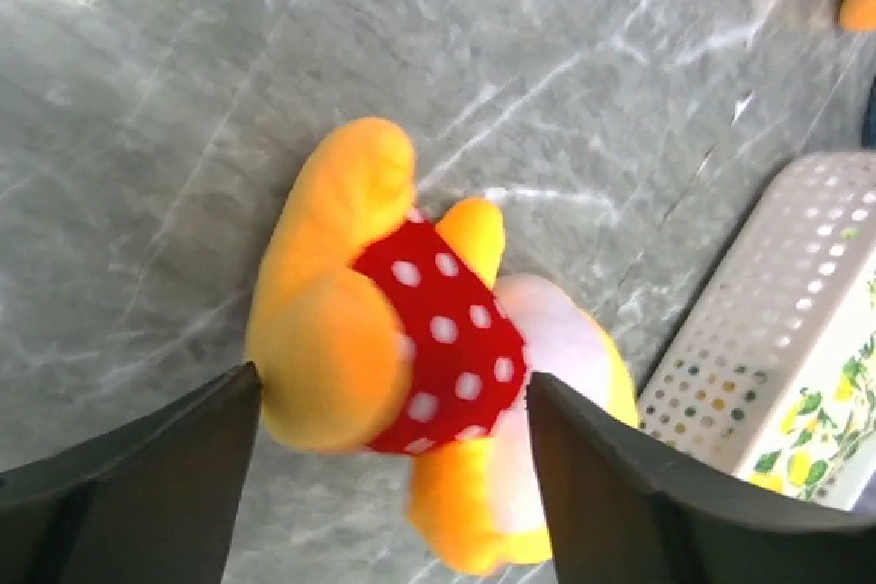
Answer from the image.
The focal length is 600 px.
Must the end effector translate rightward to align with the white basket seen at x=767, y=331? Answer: Yes.
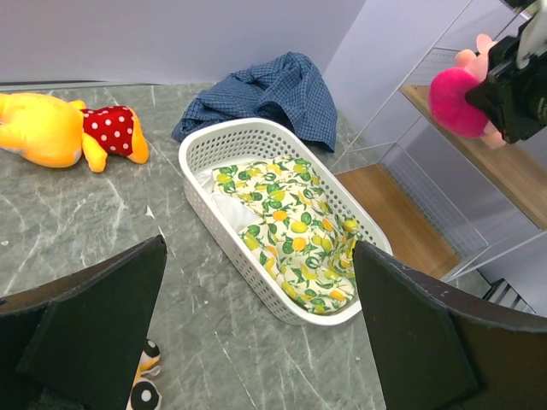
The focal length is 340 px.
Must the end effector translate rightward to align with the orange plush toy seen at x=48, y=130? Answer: No.
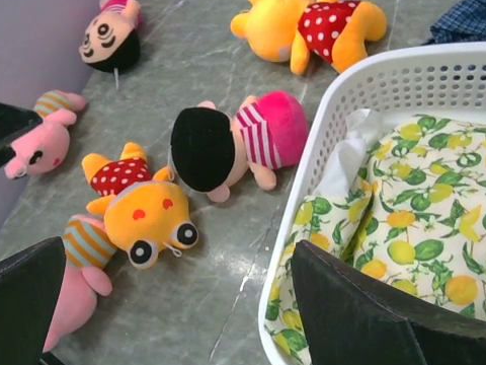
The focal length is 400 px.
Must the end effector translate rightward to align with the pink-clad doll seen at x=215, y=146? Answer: Yes.
